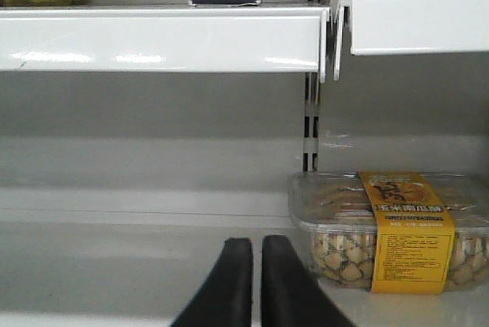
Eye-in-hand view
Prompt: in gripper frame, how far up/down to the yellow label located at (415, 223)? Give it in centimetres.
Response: The up/down move of the end effector in its own frame that lines it up with the yellow label located at (415, 223) is 16.7 centimeters down.

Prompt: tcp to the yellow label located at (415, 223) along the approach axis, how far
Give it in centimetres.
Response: Around 31.4 centimeters forward.

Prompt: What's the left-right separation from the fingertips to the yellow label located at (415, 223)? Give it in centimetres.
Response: For the yellow label located at (415, 223): 15.8 centimeters right.

